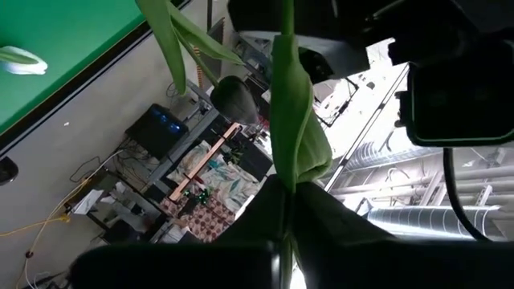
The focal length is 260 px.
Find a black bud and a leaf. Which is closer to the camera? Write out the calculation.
Black bud: at (233, 95), depth ≈ 20.4 cm
Leaf: at (291, 160), depth ≈ 9.3 cm
Compare the depths: 9.3 < 20.4
Answer: leaf
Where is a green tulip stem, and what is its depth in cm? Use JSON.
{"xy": [286, 48], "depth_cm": 9.4}
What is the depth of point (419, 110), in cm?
13.6
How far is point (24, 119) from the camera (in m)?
0.43
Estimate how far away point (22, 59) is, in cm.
32.5
